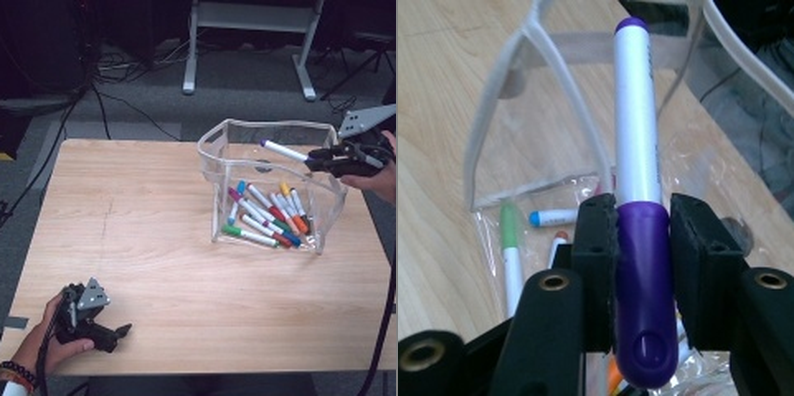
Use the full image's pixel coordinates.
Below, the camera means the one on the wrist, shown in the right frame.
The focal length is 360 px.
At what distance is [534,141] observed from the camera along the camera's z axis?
40.3cm

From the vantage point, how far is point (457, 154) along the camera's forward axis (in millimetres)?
379

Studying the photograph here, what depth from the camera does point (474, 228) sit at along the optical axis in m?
0.344

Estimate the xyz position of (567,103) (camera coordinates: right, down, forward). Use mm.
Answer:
(-35, -115, 438)

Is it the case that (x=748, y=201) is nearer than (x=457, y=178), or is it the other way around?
(x=457, y=178)

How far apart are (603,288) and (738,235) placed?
0.359m

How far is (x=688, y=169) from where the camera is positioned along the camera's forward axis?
427 mm

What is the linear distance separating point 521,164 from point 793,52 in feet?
6.017

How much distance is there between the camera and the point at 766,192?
431mm

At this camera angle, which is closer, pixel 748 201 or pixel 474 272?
pixel 474 272

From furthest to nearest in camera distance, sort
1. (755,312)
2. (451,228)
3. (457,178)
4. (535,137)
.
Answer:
1. (535,137)
2. (457,178)
3. (451,228)
4. (755,312)

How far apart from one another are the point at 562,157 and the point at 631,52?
24.5 cm

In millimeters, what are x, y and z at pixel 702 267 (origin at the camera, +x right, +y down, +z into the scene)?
(22, 15, 73)

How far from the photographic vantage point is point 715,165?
43.6cm

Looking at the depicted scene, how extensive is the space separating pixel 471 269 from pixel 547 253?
0.069 m

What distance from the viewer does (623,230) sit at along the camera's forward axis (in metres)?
0.099

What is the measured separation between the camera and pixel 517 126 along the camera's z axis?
40.9 cm
